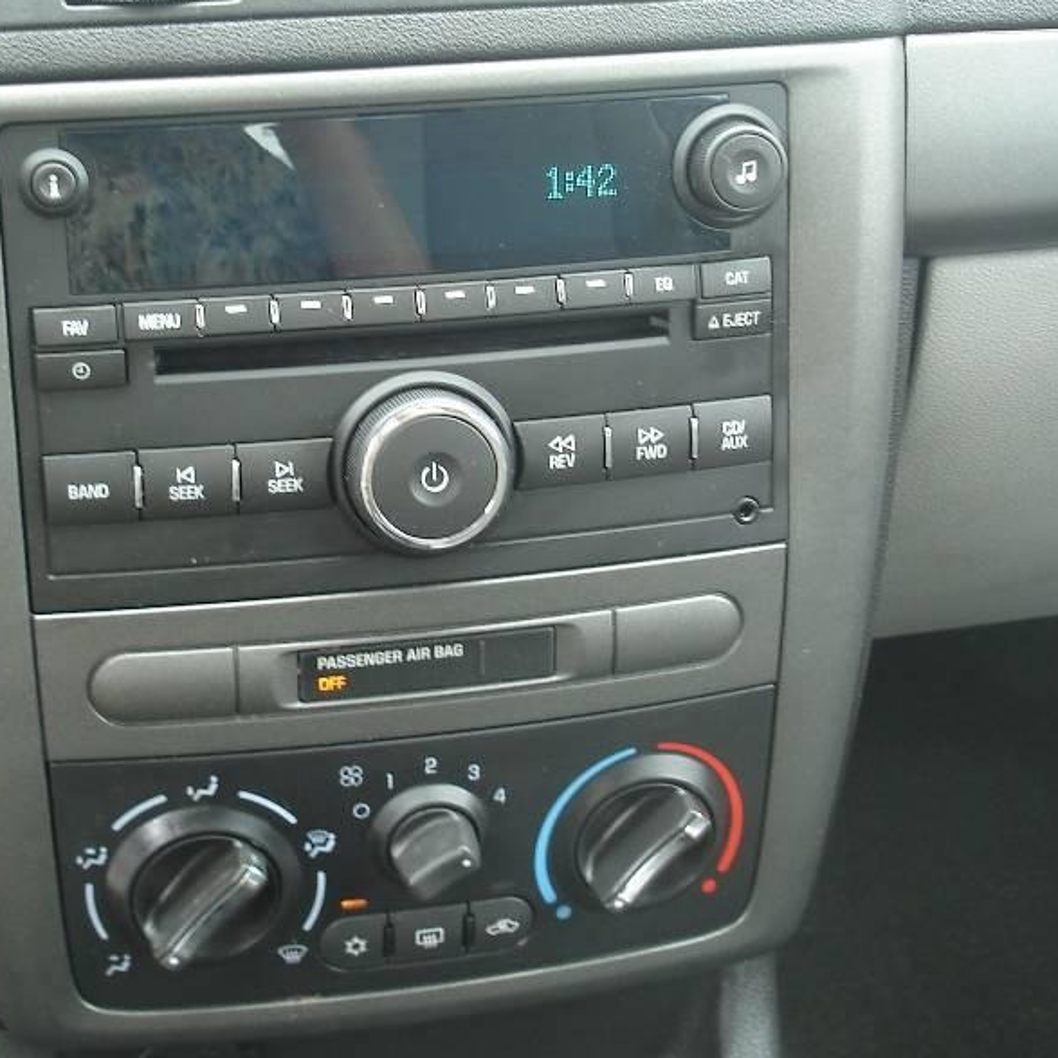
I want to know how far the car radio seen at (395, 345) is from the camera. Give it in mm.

The camera is 664 mm from the car radio seen at (395, 345).

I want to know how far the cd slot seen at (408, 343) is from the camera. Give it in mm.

The camera is 665 mm from the cd slot seen at (408, 343).

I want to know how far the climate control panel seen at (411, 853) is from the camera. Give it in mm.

The camera is 696 mm from the climate control panel seen at (411, 853).

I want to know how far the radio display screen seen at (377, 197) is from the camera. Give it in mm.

The camera is 657 mm from the radio display screen seen at (377, 197).

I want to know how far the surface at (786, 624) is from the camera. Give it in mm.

The camera is 720 mm from the surface at (786, 624).

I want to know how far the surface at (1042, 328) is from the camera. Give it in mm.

The camera is 752 mm from the surface at (1042, 328).

